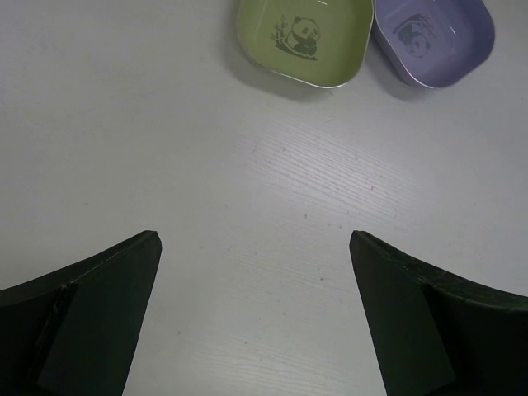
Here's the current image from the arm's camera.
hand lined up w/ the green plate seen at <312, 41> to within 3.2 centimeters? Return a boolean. False
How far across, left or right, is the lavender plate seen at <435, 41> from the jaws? Right 22.2 centimeters
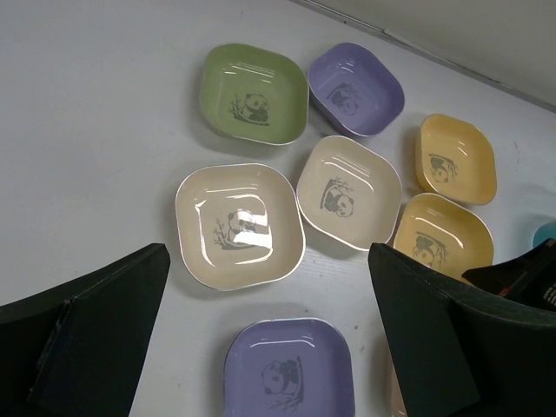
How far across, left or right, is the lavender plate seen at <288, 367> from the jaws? Right 1.6 centimeters
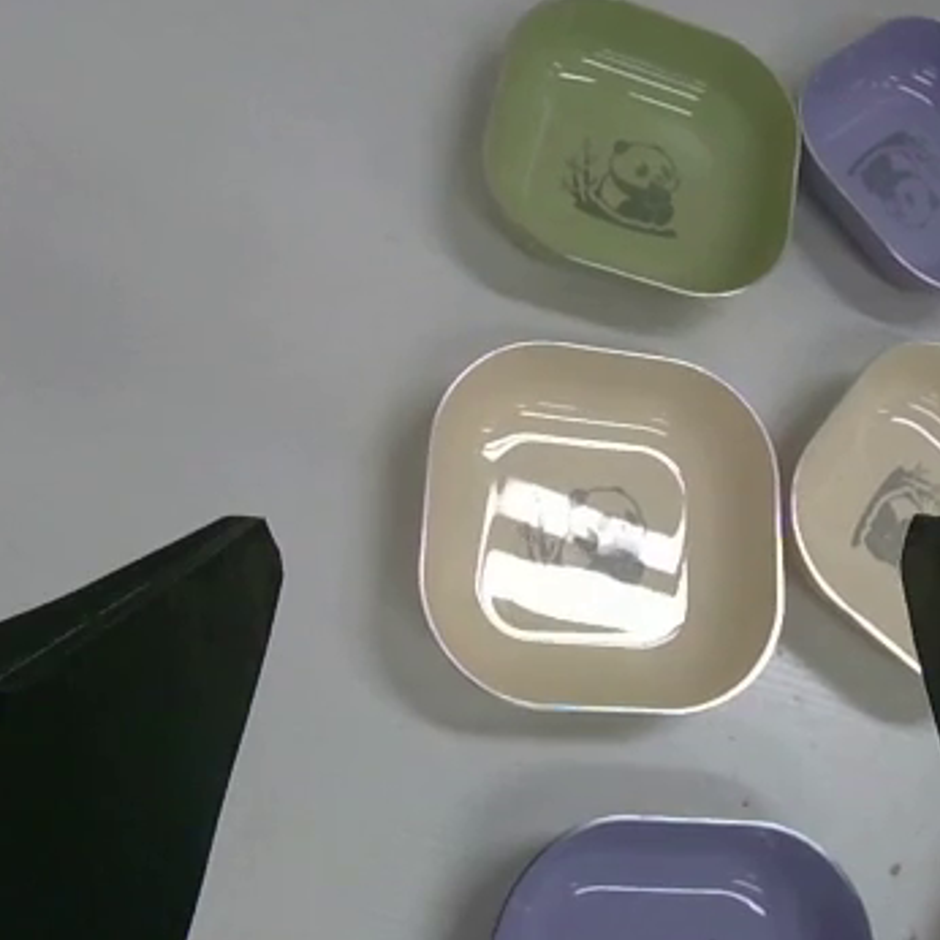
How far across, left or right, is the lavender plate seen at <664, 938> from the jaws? Right 2.0 centimeters
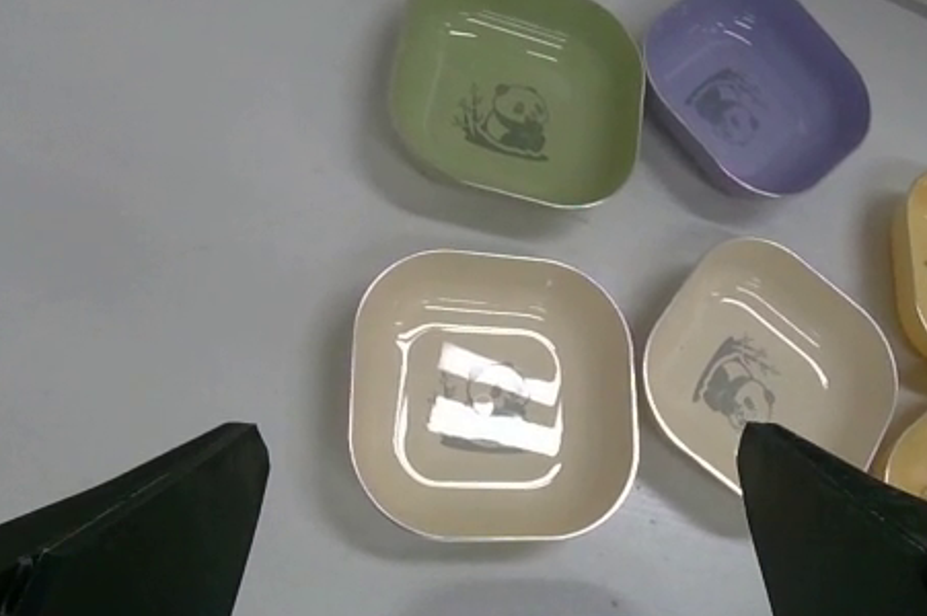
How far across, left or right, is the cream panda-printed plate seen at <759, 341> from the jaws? Right 14.4 centimeters
